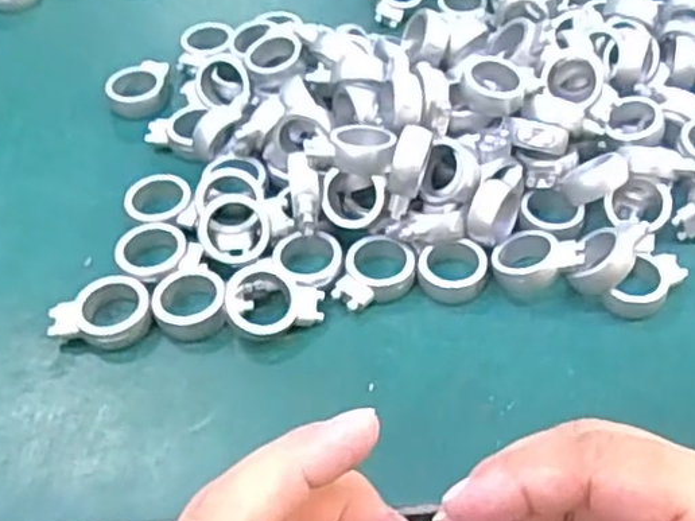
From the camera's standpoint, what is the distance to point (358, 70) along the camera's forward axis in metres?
0.329

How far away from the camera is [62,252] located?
32.8 cm

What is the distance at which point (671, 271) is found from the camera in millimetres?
285

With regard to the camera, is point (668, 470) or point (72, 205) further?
point (72, 205)

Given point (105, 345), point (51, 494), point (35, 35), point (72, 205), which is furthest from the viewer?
point (35, 35)

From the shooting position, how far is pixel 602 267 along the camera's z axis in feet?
0.919

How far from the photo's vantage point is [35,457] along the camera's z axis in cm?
26.8

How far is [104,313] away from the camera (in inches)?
12.01

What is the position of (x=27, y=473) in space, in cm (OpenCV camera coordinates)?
(-9.8, 6.6, 26.4)

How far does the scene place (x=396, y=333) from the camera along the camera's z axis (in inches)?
11.36

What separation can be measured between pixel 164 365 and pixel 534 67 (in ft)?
0.604

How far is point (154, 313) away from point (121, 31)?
196 mm

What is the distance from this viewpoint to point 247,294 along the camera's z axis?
0.299 meters

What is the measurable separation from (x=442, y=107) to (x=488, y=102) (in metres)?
0.019

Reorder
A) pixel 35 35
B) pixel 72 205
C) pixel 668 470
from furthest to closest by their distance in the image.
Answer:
pixel 35 35
pixel 72 205
pixel 668 470

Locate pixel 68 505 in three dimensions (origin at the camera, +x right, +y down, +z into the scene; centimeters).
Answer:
(-8.4, 7.5, 25.8)

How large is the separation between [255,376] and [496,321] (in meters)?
0.087

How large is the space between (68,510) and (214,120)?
0.158 meters

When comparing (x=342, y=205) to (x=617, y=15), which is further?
(x=617, y=15)

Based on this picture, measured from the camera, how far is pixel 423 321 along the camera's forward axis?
290mm

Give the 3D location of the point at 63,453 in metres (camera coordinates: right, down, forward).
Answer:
(-0.088, 0.061, 0.268)

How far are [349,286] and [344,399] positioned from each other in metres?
0.043
